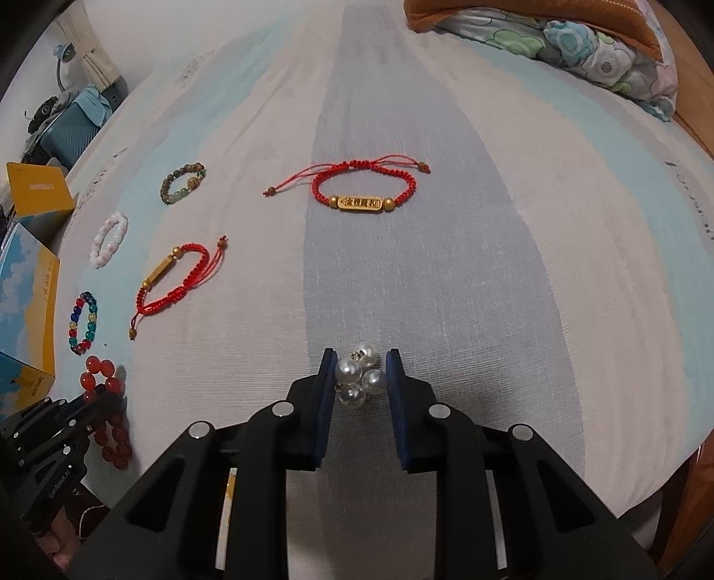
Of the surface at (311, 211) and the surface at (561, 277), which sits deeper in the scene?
the surface at (311, 211)
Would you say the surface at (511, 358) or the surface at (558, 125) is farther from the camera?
the surface at (558, 125)
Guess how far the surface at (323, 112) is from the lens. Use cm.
24.9cm
